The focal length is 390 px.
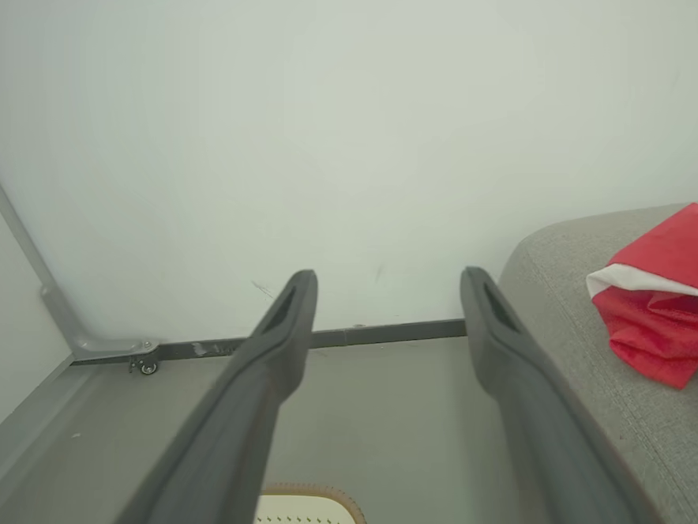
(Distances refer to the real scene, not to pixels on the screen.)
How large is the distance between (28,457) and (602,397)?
3.479 ft

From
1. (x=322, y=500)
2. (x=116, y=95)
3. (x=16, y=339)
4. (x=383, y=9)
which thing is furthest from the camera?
(x=16, y=339)

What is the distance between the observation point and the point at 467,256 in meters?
0.791

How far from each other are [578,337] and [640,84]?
50.4 centimetres

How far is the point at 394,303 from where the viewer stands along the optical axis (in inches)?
34.35

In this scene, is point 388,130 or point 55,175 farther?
point 55,175

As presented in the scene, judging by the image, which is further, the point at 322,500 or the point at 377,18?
the point at 377,18

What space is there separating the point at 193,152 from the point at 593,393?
74.5 centimetres

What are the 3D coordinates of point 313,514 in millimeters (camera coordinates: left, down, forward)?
(44, 320, 488)

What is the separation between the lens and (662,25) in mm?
561

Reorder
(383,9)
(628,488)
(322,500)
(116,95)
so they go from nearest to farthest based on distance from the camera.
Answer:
1. (628,488)
2. (322,500)
3. (383,9)
4. (116,95)

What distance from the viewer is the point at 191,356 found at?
3.316 ft

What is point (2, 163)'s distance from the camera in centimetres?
82.3

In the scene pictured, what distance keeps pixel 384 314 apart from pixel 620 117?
0.583 metres

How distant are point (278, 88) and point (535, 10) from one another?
1.401 feet

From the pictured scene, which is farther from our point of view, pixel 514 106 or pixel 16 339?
pixel 16 339

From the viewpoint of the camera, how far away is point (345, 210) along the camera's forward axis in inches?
30.69

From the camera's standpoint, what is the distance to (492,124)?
0.665m

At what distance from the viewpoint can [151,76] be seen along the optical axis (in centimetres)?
70.3

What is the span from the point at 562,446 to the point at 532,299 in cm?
42.9

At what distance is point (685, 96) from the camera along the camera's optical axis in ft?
1.974

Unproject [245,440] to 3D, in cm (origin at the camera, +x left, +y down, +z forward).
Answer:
(1.8, 3.1, 6.8)

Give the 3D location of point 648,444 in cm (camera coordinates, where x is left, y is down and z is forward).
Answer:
(-20.6, 12.6, 25.4)
